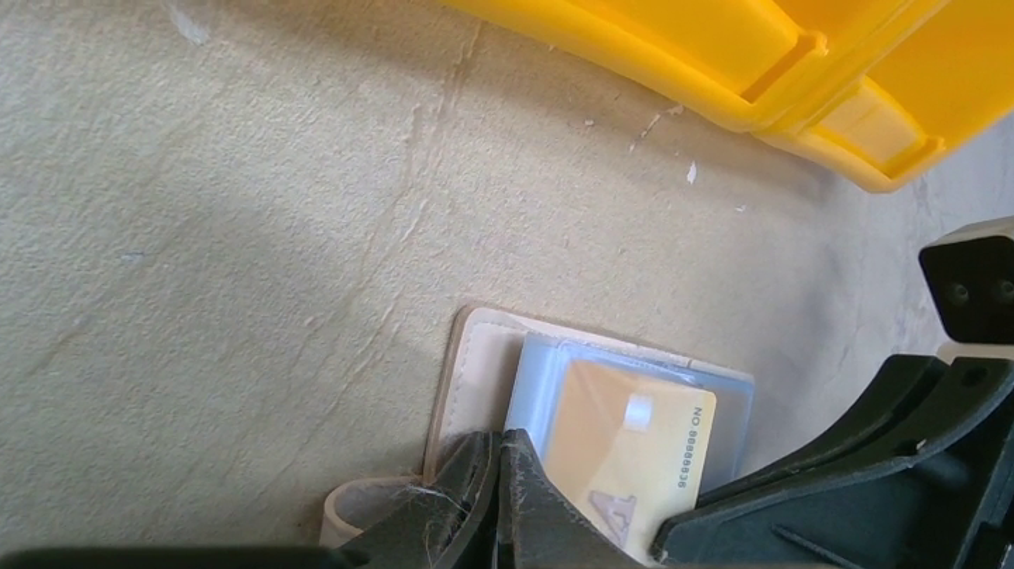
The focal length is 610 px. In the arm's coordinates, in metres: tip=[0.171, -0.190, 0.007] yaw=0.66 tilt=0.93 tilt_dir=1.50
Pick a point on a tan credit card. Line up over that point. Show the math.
Tan credit card: pixel (634, 441)
Spot straight below the gripper: (478, 436)
Offset right in the picture ≈ 0.047 m
Offset up in the picture ≈ -0.009 m
Picture right, in the arm's axes = (cos(yaw), sin(yaw)) = (cos(0.66), sin(0.66)) = (0.790, 0.613)
Picture up, in the arm's axes = (-sin(yaw), cos(yaw)) = (-0.613, 0.790)
Move = offset right × picture right + offset up × picture up = 0.047 × (0.790, 0.613) + (-0.009) × (-0.613, 0.790) = (0.043, 0.022) m
Target = tip + move = (0.171, -0.190) + (0.043, 0.022) = (0.214, -0.168) m
Length of the move = √(0.043² + 0.022²) = 0.048 m
Lined up before moving (within 0.02 m)? 0.048 ≥ 0.02, so no
